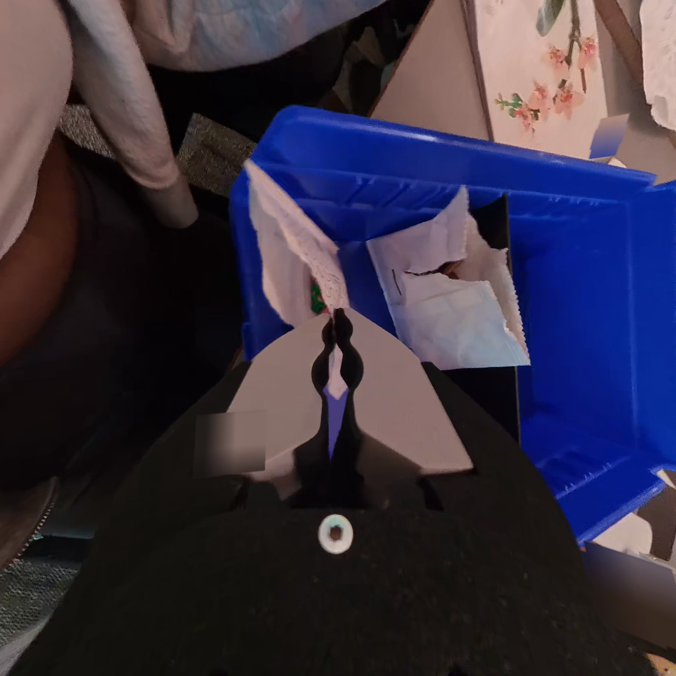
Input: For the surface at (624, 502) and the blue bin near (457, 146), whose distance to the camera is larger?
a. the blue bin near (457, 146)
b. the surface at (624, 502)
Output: b. the surface at (624, 502)
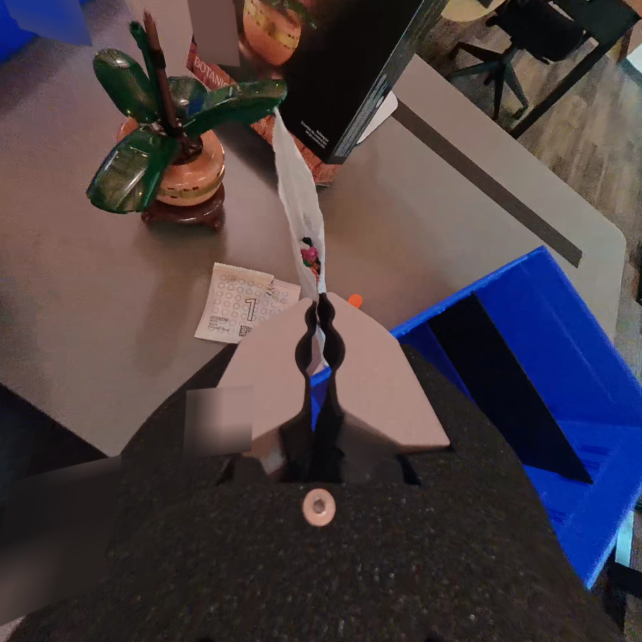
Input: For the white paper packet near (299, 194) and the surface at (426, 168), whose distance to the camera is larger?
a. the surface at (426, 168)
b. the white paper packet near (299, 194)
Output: a. the surface at (426, 168)
